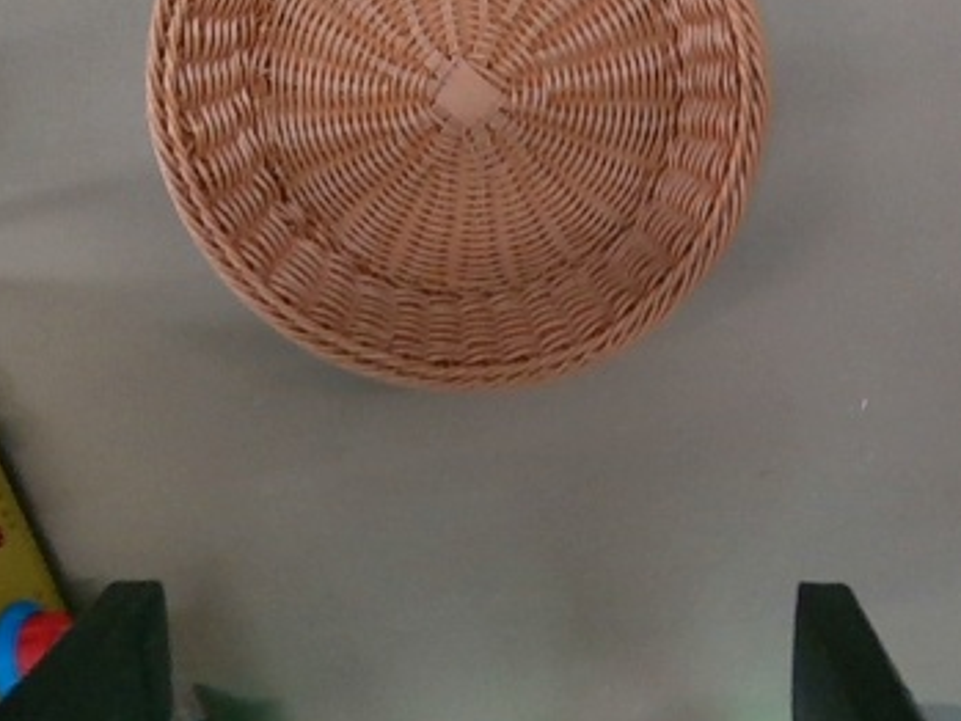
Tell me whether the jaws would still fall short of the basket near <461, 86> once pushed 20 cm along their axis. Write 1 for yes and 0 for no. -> 1
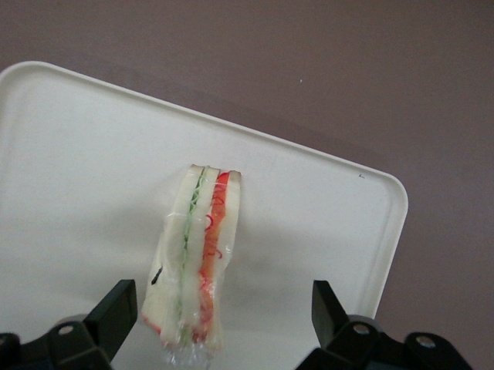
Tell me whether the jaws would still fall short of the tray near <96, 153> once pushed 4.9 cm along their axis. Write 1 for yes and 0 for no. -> 1
